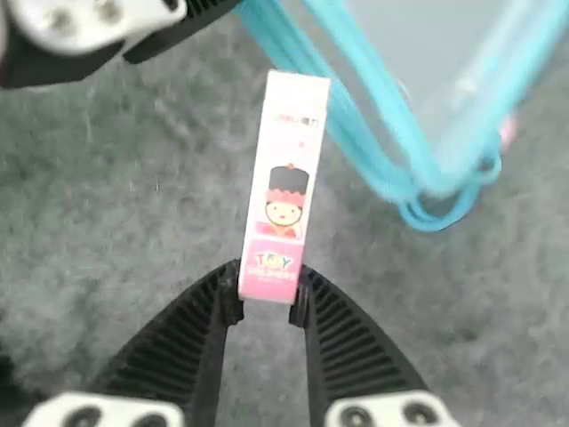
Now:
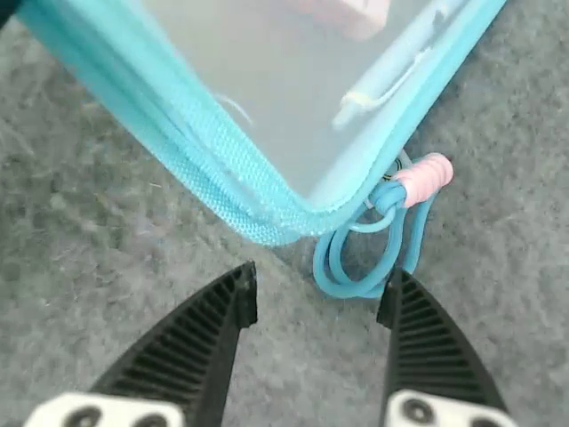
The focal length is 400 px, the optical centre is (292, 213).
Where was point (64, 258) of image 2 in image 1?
[155, 154]
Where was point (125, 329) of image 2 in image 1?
[195, 222]
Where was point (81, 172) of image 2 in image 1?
[181, 84]
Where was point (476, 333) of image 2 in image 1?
[477, 284]
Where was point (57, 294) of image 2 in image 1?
[144, 183]
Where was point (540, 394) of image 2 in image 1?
[519, 345]
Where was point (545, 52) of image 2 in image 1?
out of view
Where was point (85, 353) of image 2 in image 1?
[159, 235]
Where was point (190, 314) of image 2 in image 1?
on the gripper
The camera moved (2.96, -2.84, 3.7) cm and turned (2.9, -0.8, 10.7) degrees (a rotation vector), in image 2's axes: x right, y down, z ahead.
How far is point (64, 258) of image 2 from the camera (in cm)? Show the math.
Same point in image 1: (155, 154)
Lens distortion: small
With the camera's turn undone = (155, 154) rotated by (-2.9, 0.8, -10.7) degrees = (155, 200)
Parallax in x = 155 − 64 = 91 px
Pixels from centre = 155 − 292 = -137 px
Depth = (focal length × move right − pixels from centre × move ahead) / parallax = (400 × 2.96 − (-137) × 3.7) / 91 = (1184 − (-506.9)) / 91 = 1690.9 / 91 = 18.6 cm
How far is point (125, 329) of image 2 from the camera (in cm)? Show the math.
Same point in image 1: (195, 222)
Lens distortion: small
With the camera's turn undone = (195, 222) rotated by (-2.9, 0.8, -10.7) degrees = (206, 259)
Parallax in x = 206 − 125 = 81 px
Pixels from centre = 206 − 292 = -86 px
Depth = (focal length × move right − pixels from centre × move ahead) / parallax = (400 × 2.96 − (-86) × 3.7) / 81 = (1184 − (-318.2)) / 81 = 1502.2 / 81 = 18.5 cm
